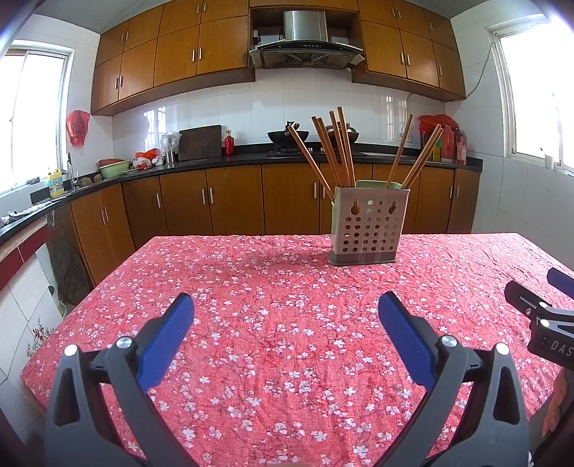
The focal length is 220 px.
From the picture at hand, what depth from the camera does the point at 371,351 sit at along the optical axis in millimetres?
221

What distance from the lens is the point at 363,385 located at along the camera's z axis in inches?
7.08

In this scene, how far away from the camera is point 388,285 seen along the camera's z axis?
0.34 m

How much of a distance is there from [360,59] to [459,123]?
125.5 cm

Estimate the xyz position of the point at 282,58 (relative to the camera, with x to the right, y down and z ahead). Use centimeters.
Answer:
(-3.7, -145.1, 144.0)

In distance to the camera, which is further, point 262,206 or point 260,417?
point 262,206

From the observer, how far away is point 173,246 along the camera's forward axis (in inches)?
19.33

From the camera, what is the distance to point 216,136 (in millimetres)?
1845

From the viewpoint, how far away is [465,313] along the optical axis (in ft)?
0.81

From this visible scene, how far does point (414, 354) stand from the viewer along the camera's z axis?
0.07 m

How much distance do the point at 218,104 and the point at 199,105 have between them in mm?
198

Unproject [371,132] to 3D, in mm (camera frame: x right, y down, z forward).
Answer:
(825, -985, 1912)

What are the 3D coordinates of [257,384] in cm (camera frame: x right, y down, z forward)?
(-3.0, 15.2, 18.7)

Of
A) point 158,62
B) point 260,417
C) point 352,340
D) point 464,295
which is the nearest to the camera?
point 260,417

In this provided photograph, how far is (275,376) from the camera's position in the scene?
19.8 centimetres

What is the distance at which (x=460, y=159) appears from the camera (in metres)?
1.52

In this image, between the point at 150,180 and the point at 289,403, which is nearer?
the point at 289,403

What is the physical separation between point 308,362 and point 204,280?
234mm

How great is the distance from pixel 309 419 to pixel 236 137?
2106 millimetres

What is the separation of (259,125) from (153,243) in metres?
1.70

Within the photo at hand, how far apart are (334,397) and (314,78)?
87.96 inches

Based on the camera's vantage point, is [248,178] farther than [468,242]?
Yes

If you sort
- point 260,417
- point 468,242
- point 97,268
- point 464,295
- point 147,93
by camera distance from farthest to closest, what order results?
1. point 147,93
2. point 97,268
3. point 468,242
4. point 464,295
5. point 260,417
